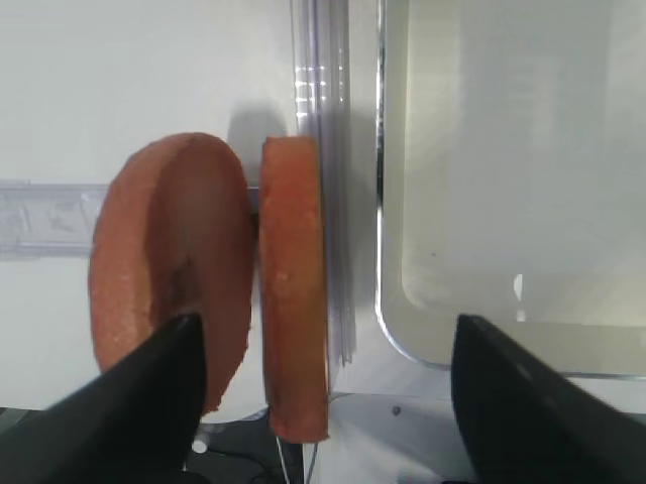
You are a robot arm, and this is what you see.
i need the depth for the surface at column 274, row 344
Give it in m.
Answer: About 0.121 meters from the camera.
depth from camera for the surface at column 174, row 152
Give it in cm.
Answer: It's about 14.4 centimeters away.
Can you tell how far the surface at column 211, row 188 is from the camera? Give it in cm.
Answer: It's roughly 16.2 centimeters from the lens.
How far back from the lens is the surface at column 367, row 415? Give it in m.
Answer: It's 0.516 meters away.
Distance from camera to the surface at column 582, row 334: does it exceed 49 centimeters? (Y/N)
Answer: N.
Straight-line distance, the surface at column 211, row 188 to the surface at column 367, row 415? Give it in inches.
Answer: About 16.6 inches apart.
